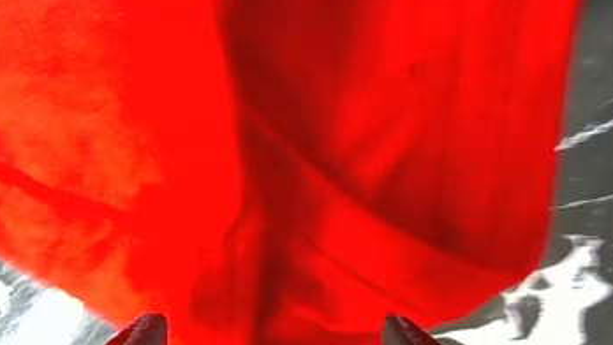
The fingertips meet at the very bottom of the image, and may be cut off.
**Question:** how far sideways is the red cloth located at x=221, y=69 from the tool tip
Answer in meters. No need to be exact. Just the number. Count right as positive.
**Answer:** -0.01

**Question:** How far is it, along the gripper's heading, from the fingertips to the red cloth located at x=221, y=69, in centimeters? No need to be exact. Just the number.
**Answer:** 4

